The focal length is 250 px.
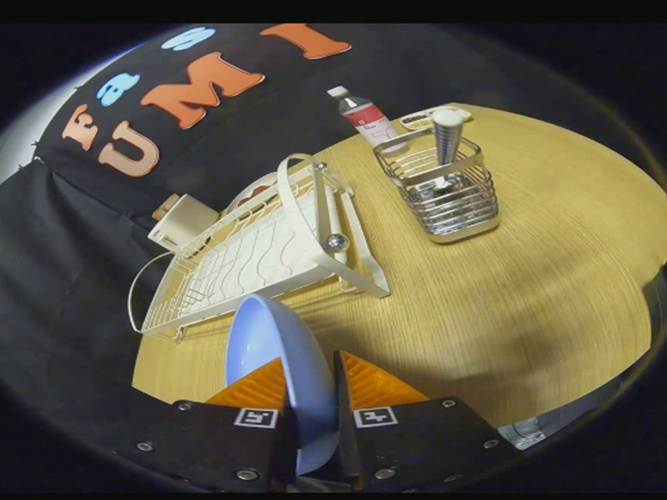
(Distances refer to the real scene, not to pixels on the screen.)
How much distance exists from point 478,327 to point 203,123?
0.820 m

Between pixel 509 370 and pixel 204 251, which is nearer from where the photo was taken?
pixel 509 370

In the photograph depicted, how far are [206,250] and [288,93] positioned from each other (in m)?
0.537

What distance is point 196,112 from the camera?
0.551m

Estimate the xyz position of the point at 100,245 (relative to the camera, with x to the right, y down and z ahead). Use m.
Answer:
(-1.002, -0.050, 0.740)

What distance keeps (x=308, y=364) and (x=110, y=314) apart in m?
1.109

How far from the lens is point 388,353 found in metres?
0.186

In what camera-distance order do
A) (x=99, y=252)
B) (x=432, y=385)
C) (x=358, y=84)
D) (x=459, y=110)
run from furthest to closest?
1. (x=99, y=252)
2. (x=358, y=84)
3. (x=459, y=110)
4. (x=432, y=385)

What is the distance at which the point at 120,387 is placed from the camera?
0.581 meters

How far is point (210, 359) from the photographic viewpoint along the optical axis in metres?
0.322

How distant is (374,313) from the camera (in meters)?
0.220

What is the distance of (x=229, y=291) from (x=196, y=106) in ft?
2.038

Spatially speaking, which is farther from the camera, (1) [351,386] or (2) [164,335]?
(2) [164,335]

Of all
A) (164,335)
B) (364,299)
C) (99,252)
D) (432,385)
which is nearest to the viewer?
(432,385)

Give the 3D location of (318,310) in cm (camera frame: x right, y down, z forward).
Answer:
(-1.5, 7.5, 26.1)

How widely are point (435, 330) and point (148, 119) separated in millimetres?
933

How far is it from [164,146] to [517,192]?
90.2 centimetres

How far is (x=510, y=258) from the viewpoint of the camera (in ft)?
0.561

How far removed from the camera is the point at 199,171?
2.346ft

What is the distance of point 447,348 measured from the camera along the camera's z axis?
0.528ft

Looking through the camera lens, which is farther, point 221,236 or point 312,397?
point 221,236

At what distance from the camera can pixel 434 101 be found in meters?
0.556

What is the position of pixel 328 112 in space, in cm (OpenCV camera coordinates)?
(-0.2, -43.9, 59.9)
